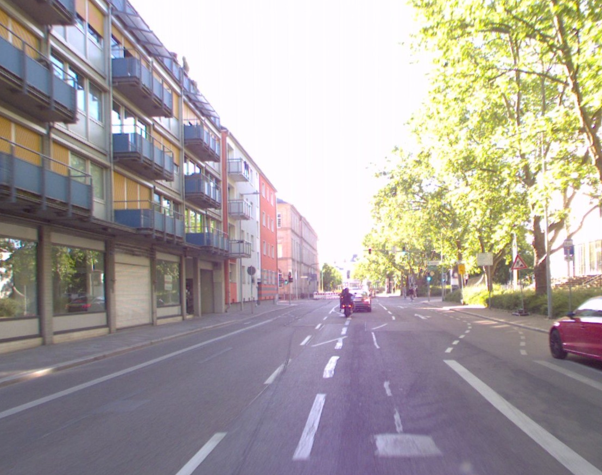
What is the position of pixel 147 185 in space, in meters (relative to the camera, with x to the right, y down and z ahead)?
(-6.40, -2.10, 23.49)

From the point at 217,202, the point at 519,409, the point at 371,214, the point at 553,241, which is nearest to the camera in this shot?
the point at 519,409

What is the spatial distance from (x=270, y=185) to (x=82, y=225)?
3836 cm

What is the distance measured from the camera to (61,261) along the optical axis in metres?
20.3

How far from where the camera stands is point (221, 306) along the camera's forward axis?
116 feet

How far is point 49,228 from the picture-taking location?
16.2 m

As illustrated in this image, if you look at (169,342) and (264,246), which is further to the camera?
(264,246)

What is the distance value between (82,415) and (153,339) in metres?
11.0

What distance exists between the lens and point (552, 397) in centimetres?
676

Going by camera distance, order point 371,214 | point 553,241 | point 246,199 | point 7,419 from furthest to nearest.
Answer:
point 371,214
point 246,199
point 553,241
point 7,419

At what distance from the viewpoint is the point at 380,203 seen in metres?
47.1

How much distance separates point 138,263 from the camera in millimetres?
22475

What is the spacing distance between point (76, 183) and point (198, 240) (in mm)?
13079

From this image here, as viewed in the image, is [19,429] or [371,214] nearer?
[19,429]

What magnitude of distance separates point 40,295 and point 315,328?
31.2 ft

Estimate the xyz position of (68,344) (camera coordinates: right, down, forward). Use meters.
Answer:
(-6.80, 3.18, 16.12)

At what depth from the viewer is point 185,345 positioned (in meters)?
16.2

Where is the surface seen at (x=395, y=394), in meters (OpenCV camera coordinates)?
(1.39, 2.25, 7.33)

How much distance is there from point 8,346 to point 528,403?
12.9 metres

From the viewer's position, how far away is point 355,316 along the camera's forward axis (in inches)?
1098

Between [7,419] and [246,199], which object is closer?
[7,419]

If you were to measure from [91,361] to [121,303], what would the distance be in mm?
7614

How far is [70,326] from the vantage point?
55.8 ft
